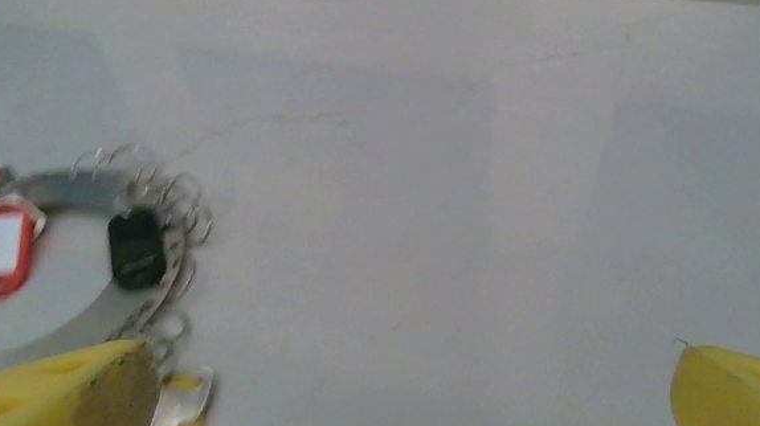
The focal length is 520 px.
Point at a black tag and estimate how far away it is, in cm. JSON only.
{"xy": [134, 250], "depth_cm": 22.7}
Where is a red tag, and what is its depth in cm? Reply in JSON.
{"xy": [4, 244], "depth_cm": 24.1}
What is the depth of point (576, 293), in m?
0.215
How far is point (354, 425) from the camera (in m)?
0.179
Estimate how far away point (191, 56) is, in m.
0.379
